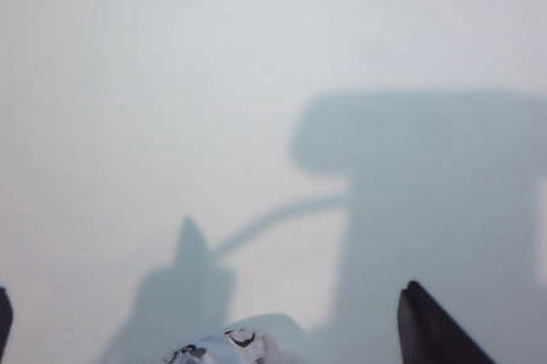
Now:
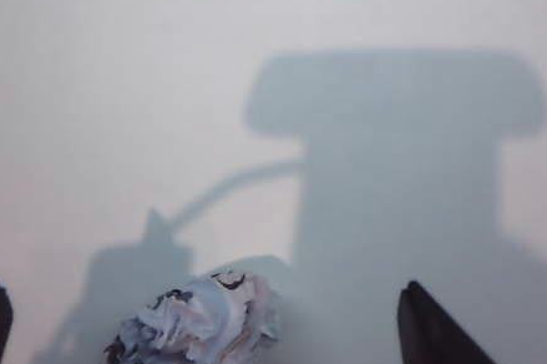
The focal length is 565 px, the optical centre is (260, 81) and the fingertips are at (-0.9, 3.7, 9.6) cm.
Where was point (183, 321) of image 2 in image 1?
out of view
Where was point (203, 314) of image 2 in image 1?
out of view
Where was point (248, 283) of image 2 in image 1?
[258, 342]
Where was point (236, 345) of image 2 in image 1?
out of view
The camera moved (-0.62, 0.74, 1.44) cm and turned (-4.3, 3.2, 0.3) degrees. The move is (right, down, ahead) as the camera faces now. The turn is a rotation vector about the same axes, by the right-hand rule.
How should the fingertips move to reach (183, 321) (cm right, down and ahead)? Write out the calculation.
Same point in image 1: out of view, so can't triangulate
Depth by eye: about 14.5 cm
Right of the camera = (x - centre x) * depth / focal length = (183 - 260) * 14.5 / 565 = -2.0 cm
Down from the camera = (y - centre y) * depth / focal length = (321 - 81) * 14.5 / 565 = 6.2 cm
Offset = (right, down, depth) - fingertips = (-2.0, 6.2, 14.5) - (-0.9, 3.7, 9.6) = (-1.1, 2.5, 4.9) cm
Would closing now pinch that exact spot? no
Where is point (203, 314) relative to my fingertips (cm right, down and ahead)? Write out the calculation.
Same point in image 1: out of view, so can't triangulate
Depth by eye: about 14.6 cm
Right of the camera = (x - centre x) * depth / focal length = (203 - 260) * 14.6 / 565 = -1.5 cm
Down from the camera = (y - centre y) * depth / focal length = (314 - 81) * 14.6 / 565 = 6.0 cm
Offset = (right, down, depth) - fingertips = (-1.5, 6.0, 14.6) - (-0.9, 3.7, 9.6) = (-0.6, 2.3, 5.0) cm
Would closing now pinch that exact spot? no
